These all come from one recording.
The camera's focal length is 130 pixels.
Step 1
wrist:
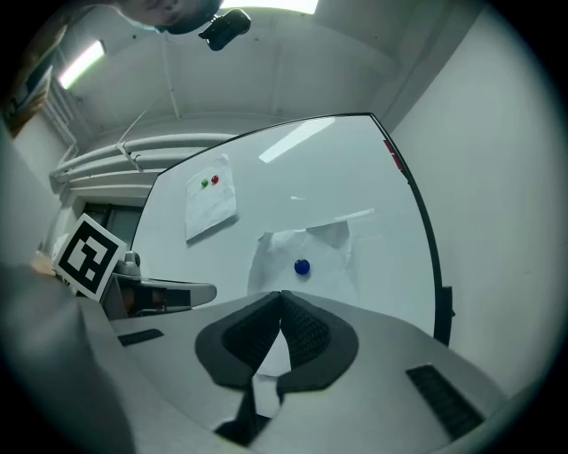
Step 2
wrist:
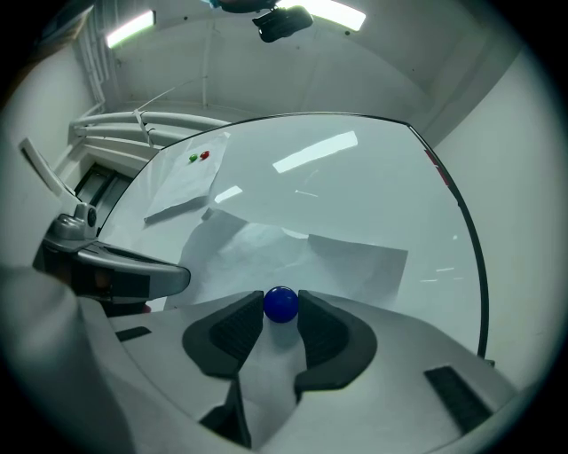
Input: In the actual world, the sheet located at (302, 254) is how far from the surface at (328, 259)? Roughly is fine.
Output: They're about 1 inch apart.
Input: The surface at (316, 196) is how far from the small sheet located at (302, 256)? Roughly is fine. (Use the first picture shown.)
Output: Best guess: 5 inches.
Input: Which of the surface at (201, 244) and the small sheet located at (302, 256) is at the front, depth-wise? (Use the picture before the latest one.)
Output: Closer: the small sheet located at (302, 256)
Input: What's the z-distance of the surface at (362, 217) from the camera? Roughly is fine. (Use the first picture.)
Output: 10 inches or so.
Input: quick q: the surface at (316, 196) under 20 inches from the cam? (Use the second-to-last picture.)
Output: Yes
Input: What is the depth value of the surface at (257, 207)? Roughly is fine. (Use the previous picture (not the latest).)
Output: 13 inches from the camera.
